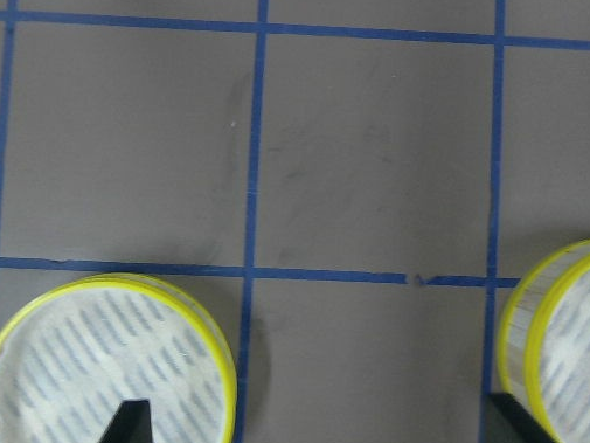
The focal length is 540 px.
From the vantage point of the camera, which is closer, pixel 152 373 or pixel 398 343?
pixel 152 373

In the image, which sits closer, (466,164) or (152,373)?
(152,373)

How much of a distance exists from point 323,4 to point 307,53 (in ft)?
0.167

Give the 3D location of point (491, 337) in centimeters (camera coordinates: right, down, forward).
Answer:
(19.3, 11.3, 54.1)

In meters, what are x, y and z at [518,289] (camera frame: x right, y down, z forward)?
(0.217, 0.066, 0.535)

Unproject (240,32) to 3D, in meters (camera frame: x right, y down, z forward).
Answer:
(-0.054, -0.185, 0.520)

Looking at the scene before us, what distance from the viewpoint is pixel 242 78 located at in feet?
1.706

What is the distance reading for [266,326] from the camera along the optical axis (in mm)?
524

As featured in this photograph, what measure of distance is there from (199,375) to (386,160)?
0.269 meters

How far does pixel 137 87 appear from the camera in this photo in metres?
0.514

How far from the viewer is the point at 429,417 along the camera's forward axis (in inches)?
21.12

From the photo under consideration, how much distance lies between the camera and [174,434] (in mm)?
494

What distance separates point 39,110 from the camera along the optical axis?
507 millimetres

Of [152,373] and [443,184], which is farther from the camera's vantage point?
[443,184]

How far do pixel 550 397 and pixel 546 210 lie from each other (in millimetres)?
178

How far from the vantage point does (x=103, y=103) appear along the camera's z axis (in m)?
0.511

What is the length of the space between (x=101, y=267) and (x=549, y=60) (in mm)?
485

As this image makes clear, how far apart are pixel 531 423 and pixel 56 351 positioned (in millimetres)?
451

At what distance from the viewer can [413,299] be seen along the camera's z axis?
0.534 meters

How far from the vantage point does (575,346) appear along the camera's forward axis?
52.1 centimetres

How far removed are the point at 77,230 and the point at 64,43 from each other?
0.594ft
